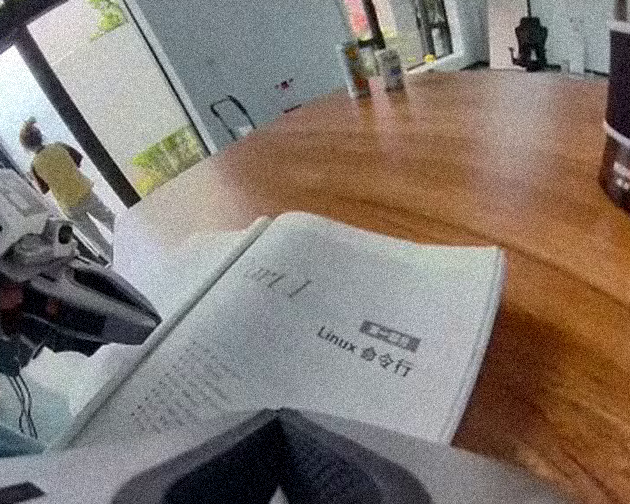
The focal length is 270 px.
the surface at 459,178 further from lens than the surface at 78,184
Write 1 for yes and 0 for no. 0
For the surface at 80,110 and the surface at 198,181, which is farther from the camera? surface at 80,110
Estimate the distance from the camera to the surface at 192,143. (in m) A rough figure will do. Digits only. 2.6
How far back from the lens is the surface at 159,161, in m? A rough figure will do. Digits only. 2.5
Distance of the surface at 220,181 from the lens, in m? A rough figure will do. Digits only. 0.5
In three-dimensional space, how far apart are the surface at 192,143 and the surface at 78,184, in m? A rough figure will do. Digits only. 1.3
